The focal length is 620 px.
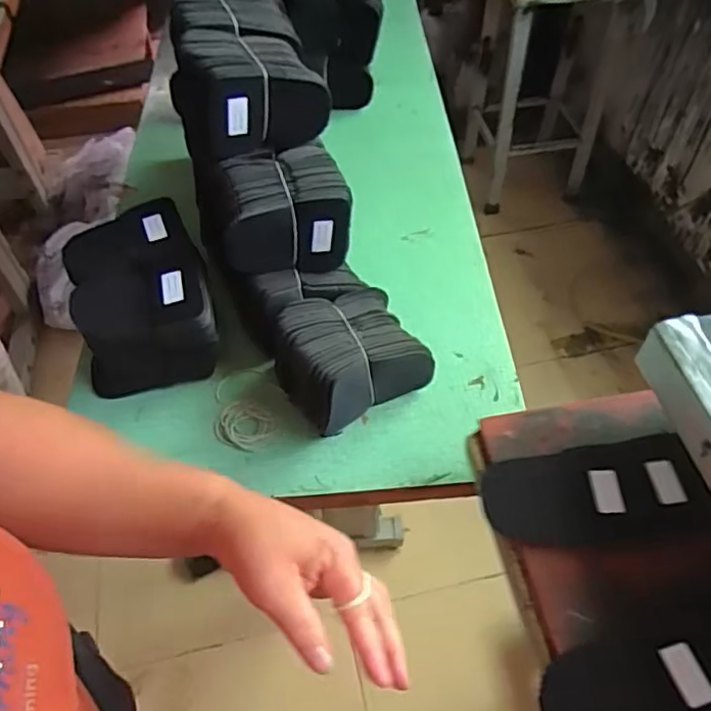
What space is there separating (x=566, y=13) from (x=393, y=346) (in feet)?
5.129

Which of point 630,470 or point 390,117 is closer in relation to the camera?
point 630,470

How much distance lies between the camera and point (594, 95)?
1.787 meters

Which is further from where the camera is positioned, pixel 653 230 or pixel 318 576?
pixel 653 230

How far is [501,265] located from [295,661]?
123.2 centimetres

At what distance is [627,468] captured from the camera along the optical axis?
0.559 m

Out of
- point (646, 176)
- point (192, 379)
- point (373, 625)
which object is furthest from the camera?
point (646, 176)

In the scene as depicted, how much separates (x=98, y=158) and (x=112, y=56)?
66.7cm

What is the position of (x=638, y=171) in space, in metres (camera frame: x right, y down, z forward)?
(0.826, -0.538, 1.814)

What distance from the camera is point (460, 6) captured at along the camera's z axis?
2.236 m

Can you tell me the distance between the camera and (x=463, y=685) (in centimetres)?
119.3

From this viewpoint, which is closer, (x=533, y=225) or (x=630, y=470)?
(x=630, y=470)

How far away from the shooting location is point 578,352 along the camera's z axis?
5.435 ft

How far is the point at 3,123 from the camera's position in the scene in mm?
1678

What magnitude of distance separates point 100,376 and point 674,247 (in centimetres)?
151.8

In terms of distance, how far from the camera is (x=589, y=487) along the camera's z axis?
554 millimetres

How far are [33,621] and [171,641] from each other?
1058 mm

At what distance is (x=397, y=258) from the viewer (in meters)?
0.845

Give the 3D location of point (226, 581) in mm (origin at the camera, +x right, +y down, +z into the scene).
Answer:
(-267, 468, 1288)

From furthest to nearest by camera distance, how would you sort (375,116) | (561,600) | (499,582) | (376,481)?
(499,582) → (375,116) → (376,481) → (561,600)

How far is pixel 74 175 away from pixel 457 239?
1462mm

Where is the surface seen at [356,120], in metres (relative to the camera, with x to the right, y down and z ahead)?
(0.001, -0.405, 1.069)

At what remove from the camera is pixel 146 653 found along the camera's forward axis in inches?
48.07
